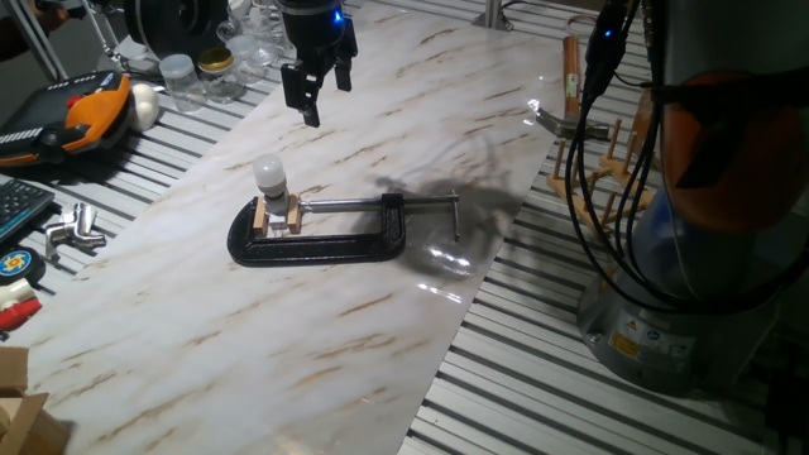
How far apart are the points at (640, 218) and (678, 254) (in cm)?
6.7
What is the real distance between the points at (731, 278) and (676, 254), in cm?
6.0
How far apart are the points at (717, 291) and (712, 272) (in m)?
0.021
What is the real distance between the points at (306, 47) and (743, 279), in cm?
57.5
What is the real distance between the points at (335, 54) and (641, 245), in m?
0.456
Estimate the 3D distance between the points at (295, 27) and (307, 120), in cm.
12.9
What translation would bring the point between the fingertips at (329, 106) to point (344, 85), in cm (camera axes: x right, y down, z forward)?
2.0, -3.5, 1.8
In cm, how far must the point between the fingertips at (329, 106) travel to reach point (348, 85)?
4.5
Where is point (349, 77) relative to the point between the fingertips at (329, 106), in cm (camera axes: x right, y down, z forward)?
2.8, -4.3, 0.5
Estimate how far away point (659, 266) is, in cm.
66.4
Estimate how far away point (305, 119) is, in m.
0.789
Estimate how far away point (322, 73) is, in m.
0.759
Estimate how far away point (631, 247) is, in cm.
69.9
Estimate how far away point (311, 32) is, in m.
0.704
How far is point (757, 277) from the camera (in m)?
0.645
